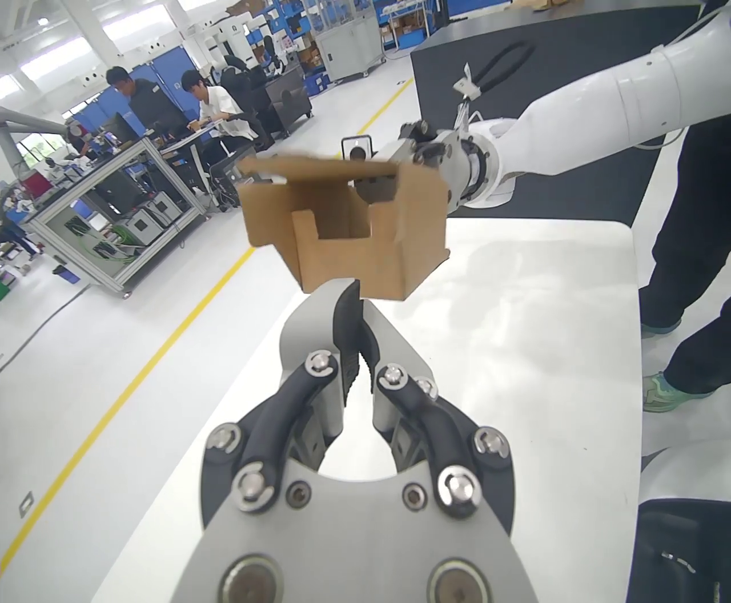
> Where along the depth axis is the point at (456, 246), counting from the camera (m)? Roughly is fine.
About 0.54m
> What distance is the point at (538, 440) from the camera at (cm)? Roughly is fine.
About 31cm
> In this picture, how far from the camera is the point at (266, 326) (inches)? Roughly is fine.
About 62in
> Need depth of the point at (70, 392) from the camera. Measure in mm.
About 1853mm
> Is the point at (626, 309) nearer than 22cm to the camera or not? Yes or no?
No
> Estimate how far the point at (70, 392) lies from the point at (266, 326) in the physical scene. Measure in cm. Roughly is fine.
About 168cm
